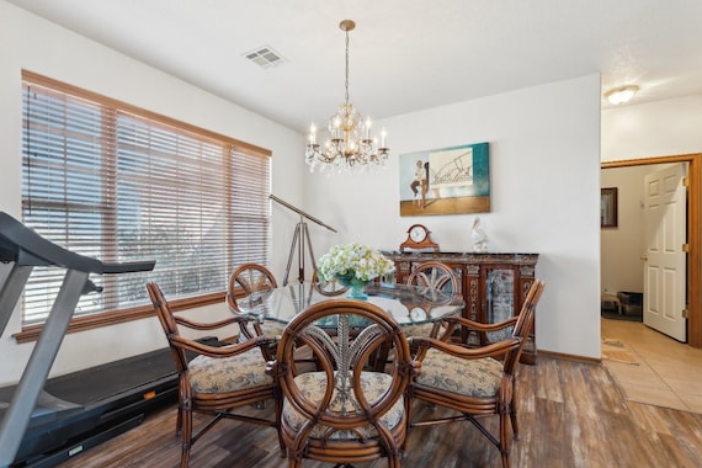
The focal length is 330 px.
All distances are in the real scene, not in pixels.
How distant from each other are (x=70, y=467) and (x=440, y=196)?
3.69 meters

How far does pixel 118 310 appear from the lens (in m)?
2.62

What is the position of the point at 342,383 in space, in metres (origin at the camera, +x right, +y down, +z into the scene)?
(-0.04, 0.63, 1.37)

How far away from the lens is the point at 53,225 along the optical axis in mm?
2296

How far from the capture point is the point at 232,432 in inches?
78.8

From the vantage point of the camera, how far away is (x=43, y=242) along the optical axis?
99cm

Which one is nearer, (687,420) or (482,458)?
(482,458)

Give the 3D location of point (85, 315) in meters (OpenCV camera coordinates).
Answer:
(-1.99, 0.62, 2.43)

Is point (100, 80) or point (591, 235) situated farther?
point (591, 235)

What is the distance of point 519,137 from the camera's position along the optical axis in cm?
349

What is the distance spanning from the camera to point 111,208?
2620mm

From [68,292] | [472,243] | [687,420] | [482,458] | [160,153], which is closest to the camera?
[68,292]

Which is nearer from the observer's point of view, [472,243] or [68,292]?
[68,292]

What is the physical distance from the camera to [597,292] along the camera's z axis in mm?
3130

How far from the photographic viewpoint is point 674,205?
3.88 m

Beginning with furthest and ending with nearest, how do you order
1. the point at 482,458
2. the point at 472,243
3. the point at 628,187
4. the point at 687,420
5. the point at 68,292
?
the point at 628,187, the point at 472,243, the point at 687,420, the point at 482,458, the point at 68,292

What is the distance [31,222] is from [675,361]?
552cm

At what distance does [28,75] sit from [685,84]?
553 centimetres

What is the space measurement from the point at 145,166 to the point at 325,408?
269cm

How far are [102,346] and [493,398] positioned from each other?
2.77 meters

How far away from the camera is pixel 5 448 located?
1.00 meters

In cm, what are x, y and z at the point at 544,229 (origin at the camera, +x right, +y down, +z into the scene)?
(194, -4, 336)

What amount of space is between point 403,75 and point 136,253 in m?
2.87
